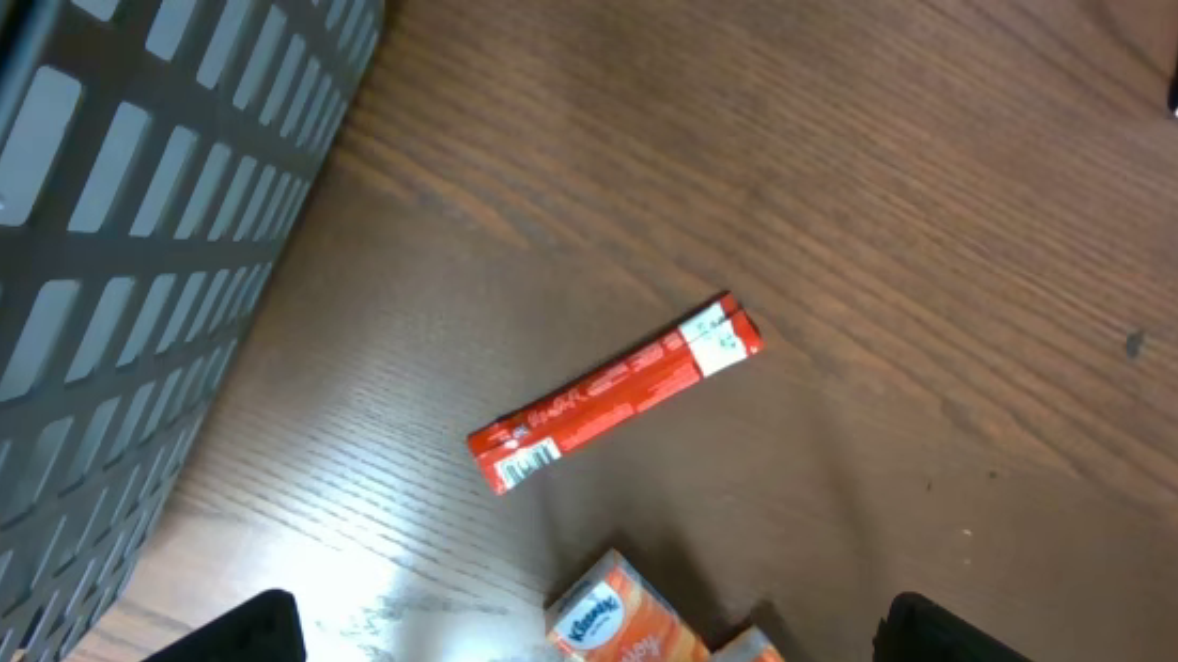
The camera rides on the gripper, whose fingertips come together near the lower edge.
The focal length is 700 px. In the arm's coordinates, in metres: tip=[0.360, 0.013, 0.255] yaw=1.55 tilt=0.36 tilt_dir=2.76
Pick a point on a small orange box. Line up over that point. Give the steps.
Small orange box: at (614, 626)
Going straight down, the gripper lands at: (513, 386)
Offset right in the picture ≈ 0.050 m
Offset up in the picture ≈ -0.122 m
Picture right, in the arm's axes = (cos(yaw), sin(yaw)) = (cos(1.55), sin(1.55)) = (0.021, 1.000)
Picture up, in the arm's axes = (-sin(yaw), cos(yaw)) = (-1.000, 0.021)
Move = offset right · picture right + offset up · picture up = 0.050 · (0.021, 1.000) + (-0.122) · (-1.000, 0.021) = (0.123, 0.047) m
Target = tip + move = (0.360, 0.013) + (0.123, 0.047) = (0.483, 0.060) m
Distance to move = √(0.123² + 0.047²) = 0.132 m
Lined up before the move (within 0.02 m)? 0.132 ≥ 0.02, so no
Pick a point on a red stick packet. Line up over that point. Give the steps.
Red stick packet: at (715, 340)
Going straight down, the gripper lands at: (513, 386)
Offset right in the picture ≈ 0.103 m
Offset up in the picture ≈ 0.024 m
Picture right, in the arm's axes = (cos(yaw), sin(yaw)) = (cos(1.55), sin(1.55)) = (0.021, 1.000)
Picture up, in the arm's axes = (-sin(yaw), cos(yaw)) = (-1.000, 0.021)
Move = offset right · picture right + offset up · picture up = 0.103 · (0.021, 1.000) + 0.024 · (-1.000, 0.021) = (-0.022, 0.104) m
Target = tip + move = (0.360, 0.013) + (-0.022, 0.104) = (0.338, 0.117) m
Distance to move = √((-0.022)² + 0.104²) = 0.106 m
Lined up before the move (within 0.02 m)? 0.106 ≥ 0.02, so no
